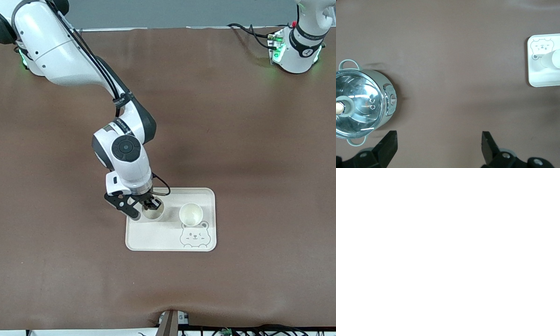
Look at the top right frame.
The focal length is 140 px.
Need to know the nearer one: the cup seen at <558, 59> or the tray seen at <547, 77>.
Of the tray seen at <547, 77> and the cup seen at <558, 59>, the one nearer the lens is the cup.
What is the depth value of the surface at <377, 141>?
Looking through the camera, the surface at <377, 141> is about 635mm away.
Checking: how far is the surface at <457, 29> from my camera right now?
The distance between the camera and the surface at <457, 29> comes out to 613mm.
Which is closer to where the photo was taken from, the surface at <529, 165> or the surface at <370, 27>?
Measured from the camera, the closer of the surface at <529, 165> and the surface at <370, 27> is the surface at <529, 165>.
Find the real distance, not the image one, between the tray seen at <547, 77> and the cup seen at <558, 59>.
Measured point to point, the tray seen at <547, 77> and the cup seen at <558, 59> are 110mm apart.
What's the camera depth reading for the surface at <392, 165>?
From where the picture was taken, the surface at <392, 165> is about 641mm away.
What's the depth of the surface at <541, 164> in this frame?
As far as I can tell, the surface at <541, 164> is 93mm from the camera.
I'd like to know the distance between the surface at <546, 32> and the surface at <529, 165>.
The vector from the surface at <546, 32> to the surface at <529, 165> has a length of 698mm.
